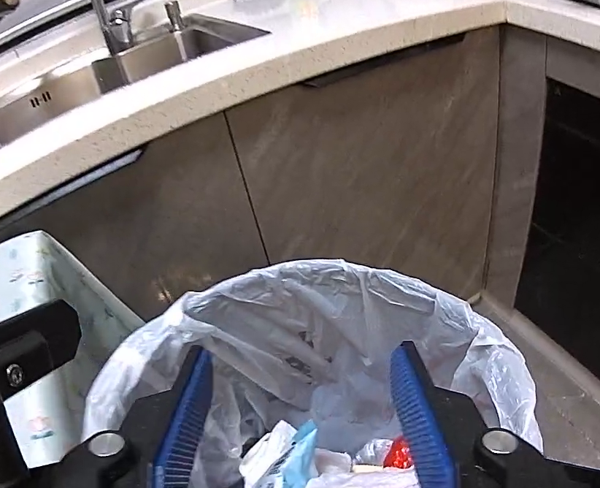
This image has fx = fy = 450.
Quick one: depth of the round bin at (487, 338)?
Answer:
0.244 metres
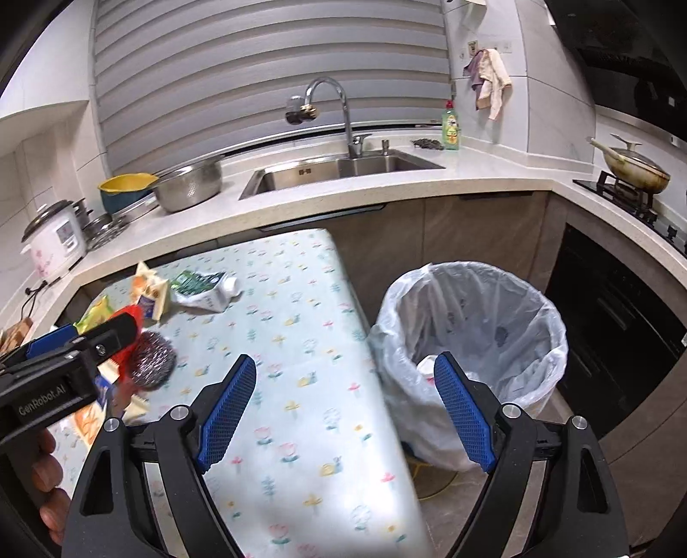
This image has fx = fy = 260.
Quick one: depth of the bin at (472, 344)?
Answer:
0.465 metres
